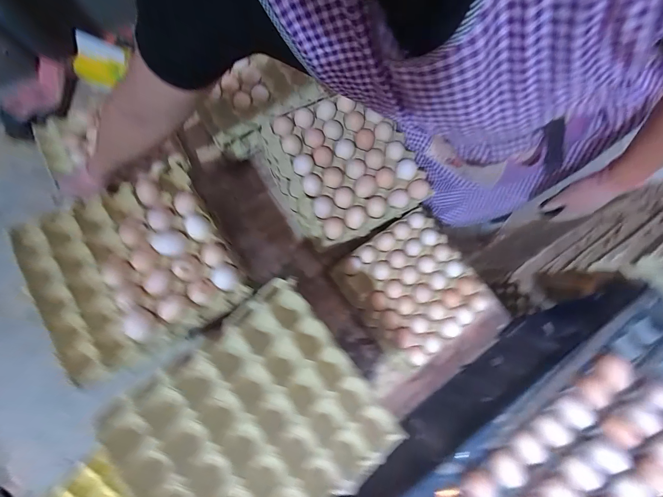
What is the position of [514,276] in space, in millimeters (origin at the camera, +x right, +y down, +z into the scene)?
(579, 88, 886)

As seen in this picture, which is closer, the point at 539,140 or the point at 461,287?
the point at 539,140

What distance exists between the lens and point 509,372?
59.3cm

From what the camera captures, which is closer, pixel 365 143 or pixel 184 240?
pixel 184 240

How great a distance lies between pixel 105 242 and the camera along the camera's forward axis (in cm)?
52.1

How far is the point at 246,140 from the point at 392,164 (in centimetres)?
36.7

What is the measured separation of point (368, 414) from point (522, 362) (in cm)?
39.3

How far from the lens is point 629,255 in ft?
2.007

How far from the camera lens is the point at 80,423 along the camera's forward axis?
0.947m

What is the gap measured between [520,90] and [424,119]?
0.104 m

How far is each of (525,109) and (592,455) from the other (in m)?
0.588

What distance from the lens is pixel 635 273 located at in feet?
1.913

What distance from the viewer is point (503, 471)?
1.484 feet

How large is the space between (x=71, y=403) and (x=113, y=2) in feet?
3.800

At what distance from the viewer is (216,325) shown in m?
0.468

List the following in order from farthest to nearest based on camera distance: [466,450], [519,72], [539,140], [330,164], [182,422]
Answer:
[330,164] > [466,450] > [539,140] > [182,422] > [519,72]

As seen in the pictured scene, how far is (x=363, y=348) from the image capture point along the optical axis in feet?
2.298

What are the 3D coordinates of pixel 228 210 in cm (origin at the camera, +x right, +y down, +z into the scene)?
(-26.7, -9.9, 72.6)

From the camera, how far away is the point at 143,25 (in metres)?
0.325

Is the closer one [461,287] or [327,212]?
[327,212]

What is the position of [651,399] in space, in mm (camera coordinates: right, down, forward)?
(555, 262, 486)

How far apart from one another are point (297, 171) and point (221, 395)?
1.380ft

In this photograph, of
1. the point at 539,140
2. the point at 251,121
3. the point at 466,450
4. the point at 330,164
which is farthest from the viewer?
the point at 251,121
